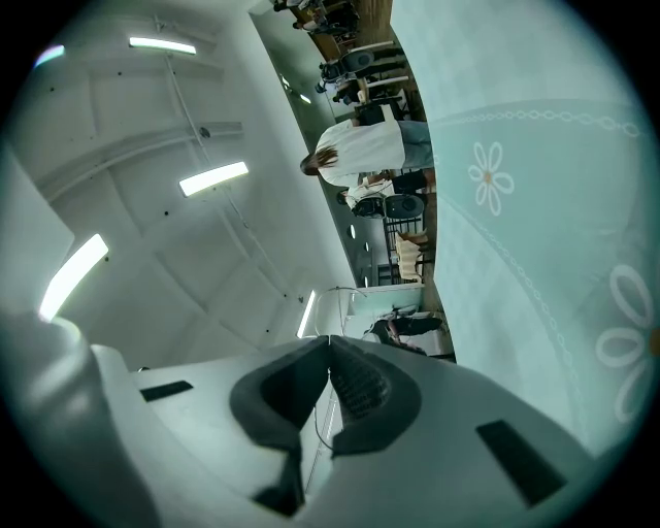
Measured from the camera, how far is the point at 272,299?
11.599ft

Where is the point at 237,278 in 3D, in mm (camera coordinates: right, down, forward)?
(-1766, 326, 2758)

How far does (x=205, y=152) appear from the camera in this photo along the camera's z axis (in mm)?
1568

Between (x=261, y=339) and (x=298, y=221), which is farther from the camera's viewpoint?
(x=298, y=221)

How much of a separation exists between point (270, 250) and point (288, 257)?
0.671 meters

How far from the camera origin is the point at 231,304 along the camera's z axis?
8.363 feet

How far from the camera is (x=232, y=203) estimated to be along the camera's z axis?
207.5 cm

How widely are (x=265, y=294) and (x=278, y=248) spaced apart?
120.5 centimetres

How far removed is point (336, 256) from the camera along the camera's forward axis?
13.853 feet

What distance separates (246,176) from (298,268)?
2.749m

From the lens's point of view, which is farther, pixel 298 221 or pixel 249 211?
pixel 298 221

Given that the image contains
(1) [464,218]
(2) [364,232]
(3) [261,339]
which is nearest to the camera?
(1) [464,218]

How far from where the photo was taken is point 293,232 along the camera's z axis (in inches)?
156.26

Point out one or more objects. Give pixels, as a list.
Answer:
- wire (339,309)

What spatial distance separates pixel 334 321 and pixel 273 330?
1.665m

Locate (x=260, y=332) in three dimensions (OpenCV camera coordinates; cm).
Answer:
(-147.6, 151.1, 302.8)

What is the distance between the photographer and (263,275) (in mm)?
3347

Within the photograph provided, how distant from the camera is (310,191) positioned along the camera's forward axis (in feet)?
10.601
